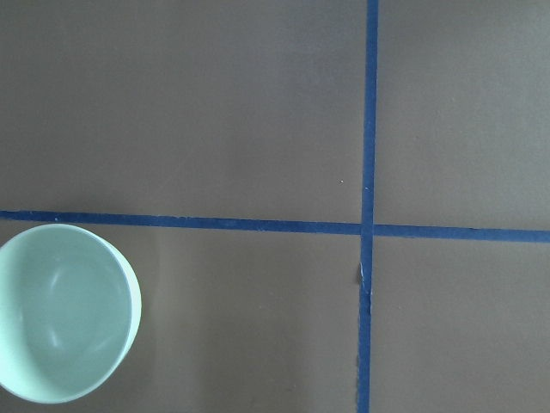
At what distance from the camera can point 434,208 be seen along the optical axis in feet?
1.13

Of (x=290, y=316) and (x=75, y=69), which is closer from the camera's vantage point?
(x=290, y=316)

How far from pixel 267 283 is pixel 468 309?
17.1 cm

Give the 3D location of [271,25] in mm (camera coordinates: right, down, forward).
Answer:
(-4, -169, 373)

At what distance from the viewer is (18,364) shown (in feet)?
1.09

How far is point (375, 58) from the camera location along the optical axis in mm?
360

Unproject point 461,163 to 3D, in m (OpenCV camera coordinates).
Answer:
(0.161, -0.036, 0.345)

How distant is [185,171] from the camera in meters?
0.37

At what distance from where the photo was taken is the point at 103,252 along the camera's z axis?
347mm

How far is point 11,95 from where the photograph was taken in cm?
39.4

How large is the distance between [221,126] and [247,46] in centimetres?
8.1

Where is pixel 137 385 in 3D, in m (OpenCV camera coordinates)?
(-0.125, 0.161, 0.357)

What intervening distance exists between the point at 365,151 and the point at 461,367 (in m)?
0.20

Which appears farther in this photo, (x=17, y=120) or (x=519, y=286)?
(x=17, y=120)

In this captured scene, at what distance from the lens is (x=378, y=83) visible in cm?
35.9

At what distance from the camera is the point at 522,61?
34.8 cm

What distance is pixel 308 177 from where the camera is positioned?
14.04 inches

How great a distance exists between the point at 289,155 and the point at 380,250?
0.12m

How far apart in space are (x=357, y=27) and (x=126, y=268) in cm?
29.7

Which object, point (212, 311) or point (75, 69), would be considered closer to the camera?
point (212, 311)

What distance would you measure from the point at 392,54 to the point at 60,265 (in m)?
0.35
